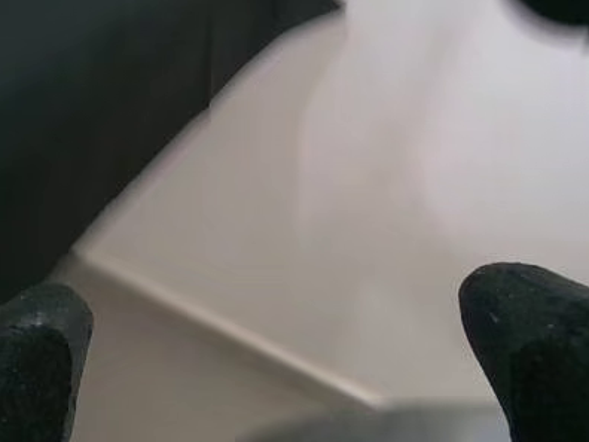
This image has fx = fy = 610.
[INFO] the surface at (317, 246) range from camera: 35.6 inches
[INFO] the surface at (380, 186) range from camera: 32.4 inches
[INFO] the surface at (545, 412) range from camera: 3.1 inches
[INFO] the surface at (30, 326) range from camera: 3.0 inches
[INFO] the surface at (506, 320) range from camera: 3.5 inches
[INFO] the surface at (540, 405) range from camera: 3.2 inches
